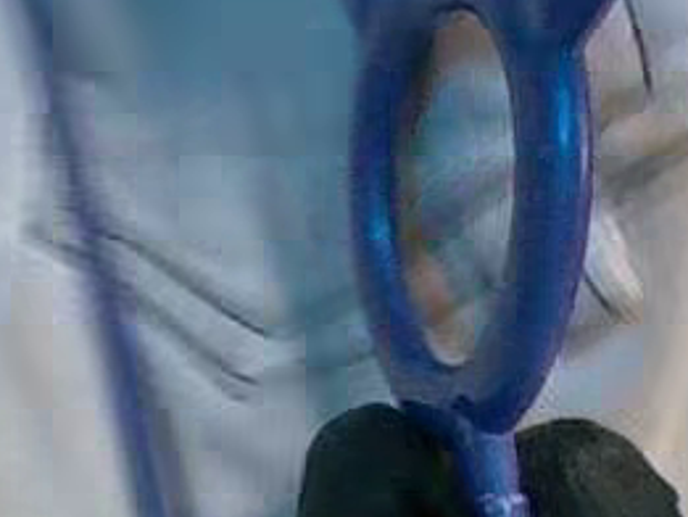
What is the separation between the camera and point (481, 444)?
3.21 inches

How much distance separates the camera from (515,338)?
7.8cm

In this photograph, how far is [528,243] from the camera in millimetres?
76

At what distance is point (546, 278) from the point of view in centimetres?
7.5

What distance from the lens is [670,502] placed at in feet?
0.259

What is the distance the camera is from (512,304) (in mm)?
78

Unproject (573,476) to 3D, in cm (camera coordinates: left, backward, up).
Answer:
(-1.7, -7.7, -1.6)

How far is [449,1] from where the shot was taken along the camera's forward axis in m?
0.092

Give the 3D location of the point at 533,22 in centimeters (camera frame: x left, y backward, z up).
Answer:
(-1.3, -7.5, 1.6)

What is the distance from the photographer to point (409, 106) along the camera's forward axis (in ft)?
0.353

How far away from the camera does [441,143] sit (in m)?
0.111
